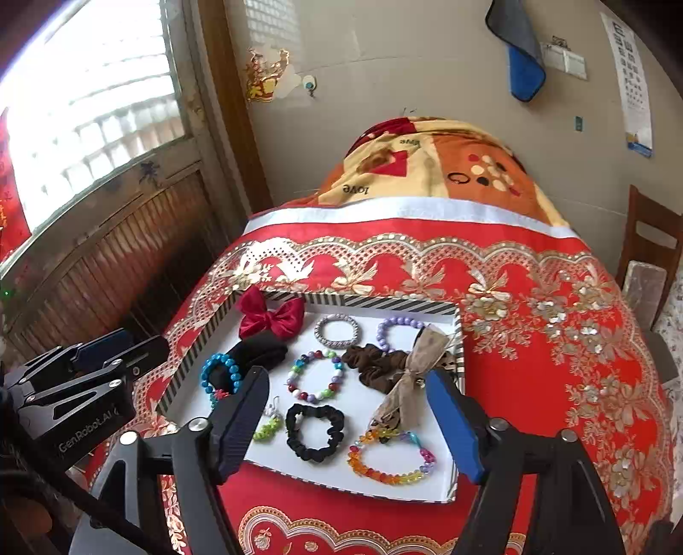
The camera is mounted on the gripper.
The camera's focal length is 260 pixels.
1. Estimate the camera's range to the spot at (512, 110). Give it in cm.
45.7
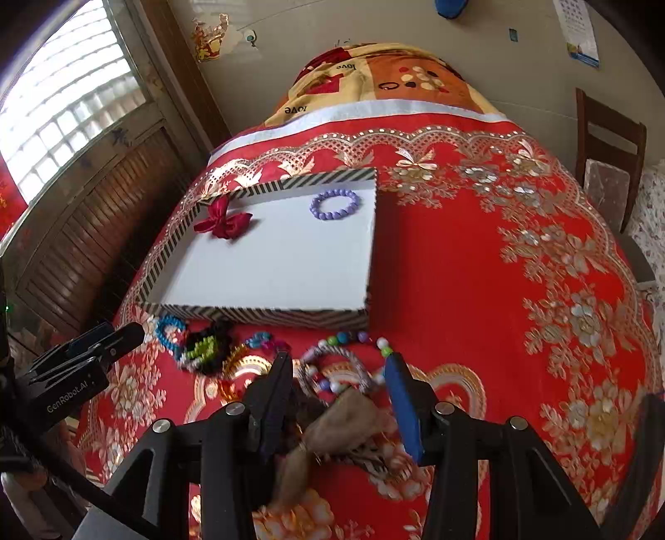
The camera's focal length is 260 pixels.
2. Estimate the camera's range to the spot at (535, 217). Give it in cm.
25.1
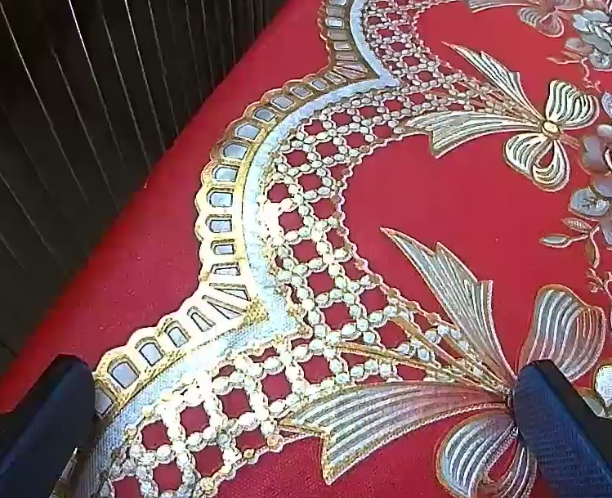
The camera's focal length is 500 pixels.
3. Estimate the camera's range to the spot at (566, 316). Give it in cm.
12.3
